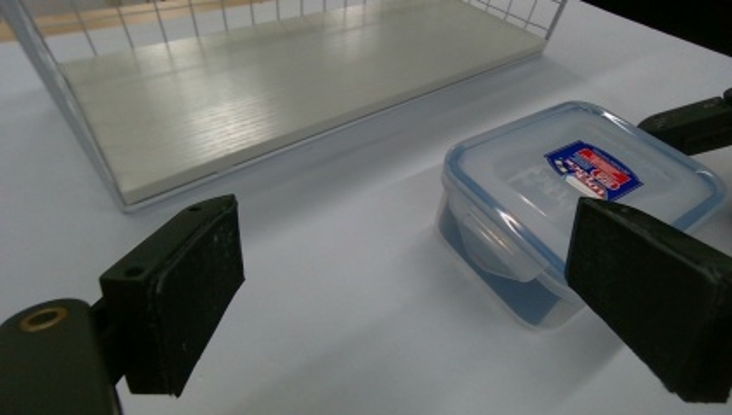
1. What is the depth value of the spot at (724, 132)?
approx. 19.9 cm
2. distance from the spot at (118, 78) to the spot at (724, 132)?
approx. 38.4 cm
3. Let me know the depth of the spot at (118, 78).
approx. 27.1 cm
